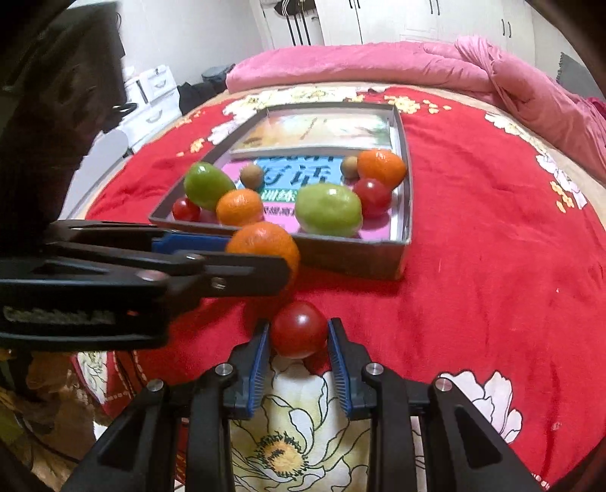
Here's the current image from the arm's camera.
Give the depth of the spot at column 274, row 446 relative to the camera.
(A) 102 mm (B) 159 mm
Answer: (A) 102 mm
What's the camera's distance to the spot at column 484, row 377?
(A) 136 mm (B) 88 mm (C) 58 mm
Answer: (B) 88 mm
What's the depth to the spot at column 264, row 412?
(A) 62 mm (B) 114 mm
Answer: (B) 114 mm
